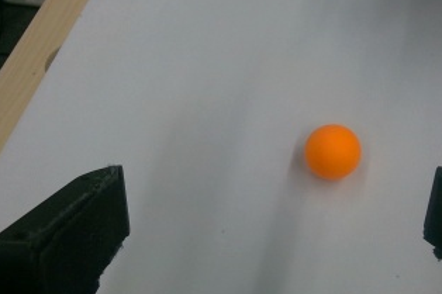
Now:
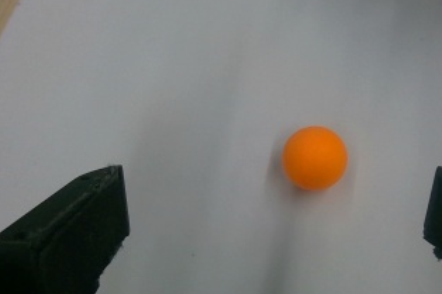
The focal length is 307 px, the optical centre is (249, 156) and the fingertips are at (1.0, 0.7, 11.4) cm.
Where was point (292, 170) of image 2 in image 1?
[310, 165]
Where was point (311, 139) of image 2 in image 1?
[329, 137]
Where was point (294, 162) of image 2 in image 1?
[313, 158]
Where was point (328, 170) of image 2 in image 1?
[343, 165]
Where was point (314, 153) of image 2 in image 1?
[331, 149]
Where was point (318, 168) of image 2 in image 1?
[334, 163]
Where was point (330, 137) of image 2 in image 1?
[346, 134]
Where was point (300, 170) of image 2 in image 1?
[317, 165]
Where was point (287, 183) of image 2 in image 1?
[305, 177]
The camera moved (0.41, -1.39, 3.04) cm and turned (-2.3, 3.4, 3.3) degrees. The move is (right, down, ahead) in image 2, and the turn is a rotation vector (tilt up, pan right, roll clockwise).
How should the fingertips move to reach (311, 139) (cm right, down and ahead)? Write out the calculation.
Same point in image 1: (329, 137)
Lens distortion: small
With the camera's turn undone = (329, 137) rotated by (2.3, -3.4, -3.3) degrees = (309, 121)
Disparity in y = 121 − 139 = -18 px
Pixels from centre = 121 − 156 = -35 px
Depth = (focal length × move down − pixels from centre × move ahead) ÷ disparity = (307 × (-1.39) − (-35) × 3.04) ÷ (-18) = (-426.73 − (-106.4)) ÷ (-18) = -320.33 ÷ (-18) = 17.8 cm
Right of the camera = (x − centre x) × depth ÷ focal length = (311 − 249) × 17.8 ÷ 307 = 3.6 cm
Down from the camera = (y − centre y) × depth ÷ focal length = (139 − 156) × 17.8 ÷ 307 = -1.0 cm
From the fingertips = (right, down, depth) − fingertips = (3.6, -1.0, 17.8) − (1.0, 0.7, 11.4) = (2.6, -1.7, 6.4) cm
Is that point where the fingertips would close? no
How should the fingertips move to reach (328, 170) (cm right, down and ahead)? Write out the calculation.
Same point in image 1: (343, 165)
Lens distortion: small
With the camera's turn undone = (343, 165) rotated by (2.3, -3.4, -3.3) degrees = (323, 148)
Disparity in y = 148 − 170 = -22 px
Pixels from centre = 148 − 156 = -8 px
Depth = (focal length × move down − pixels from centre × move ahead) ÷ disparity = (307 × (-1.39) − (-8) × 3.04) ÷ (-22) = (-426.73 − (-24.32)) ÷ (-22) = -402.41 ÷ (-22) = 18.3 cm
Right of the camera = (x − centre x) × depth ÷ focal length = (328 − 249) × 18.3 ÷ 307 = 4.7 cm
Down from the camera = (y − centre y) × depth ÷ focal length = (170 − 156) × 18.3 ÷ 307 = 0.8 cm
From the fingertips = (right, down, depth) − fingertips = (4.7, 0.8, 18.3) − (1.0, 0.7, 11.4) = (3.7, 0.1, 6.9) cm
Is that point where the fingertips would close? no
